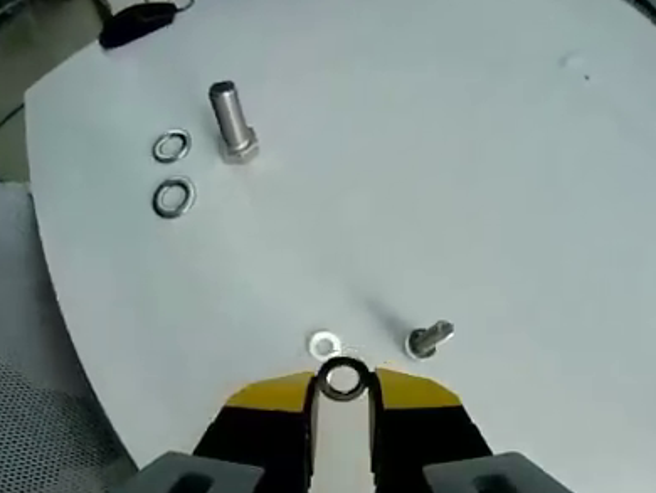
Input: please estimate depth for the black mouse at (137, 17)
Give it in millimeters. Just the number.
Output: 334
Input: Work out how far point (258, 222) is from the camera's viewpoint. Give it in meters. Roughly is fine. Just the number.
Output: 0.24
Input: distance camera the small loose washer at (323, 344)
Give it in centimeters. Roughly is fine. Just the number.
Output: 21
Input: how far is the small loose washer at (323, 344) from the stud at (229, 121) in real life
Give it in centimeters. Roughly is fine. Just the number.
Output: 16
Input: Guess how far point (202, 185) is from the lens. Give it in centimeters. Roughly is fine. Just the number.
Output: 26
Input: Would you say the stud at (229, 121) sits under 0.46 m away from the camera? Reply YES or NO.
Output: YES
